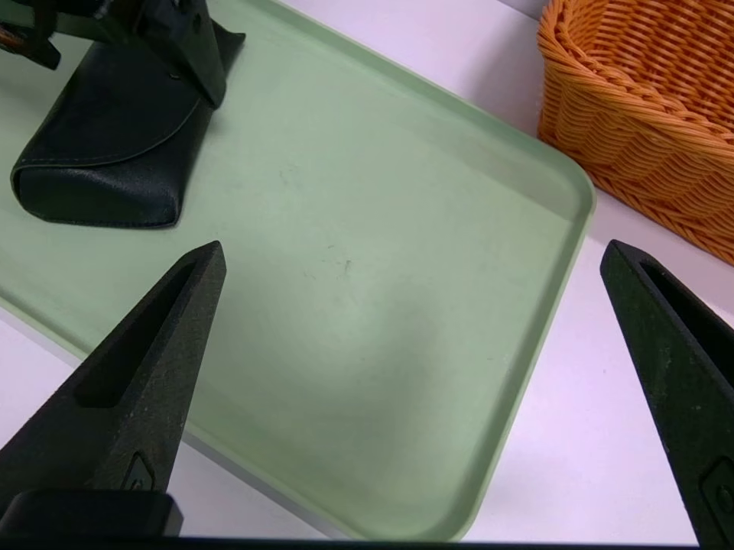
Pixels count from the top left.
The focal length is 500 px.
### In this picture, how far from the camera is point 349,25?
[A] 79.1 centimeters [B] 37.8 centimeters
B

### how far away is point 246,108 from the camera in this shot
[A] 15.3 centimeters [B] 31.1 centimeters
B

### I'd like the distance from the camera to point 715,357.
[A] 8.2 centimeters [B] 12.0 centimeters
A

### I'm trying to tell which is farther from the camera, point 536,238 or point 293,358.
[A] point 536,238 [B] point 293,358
A

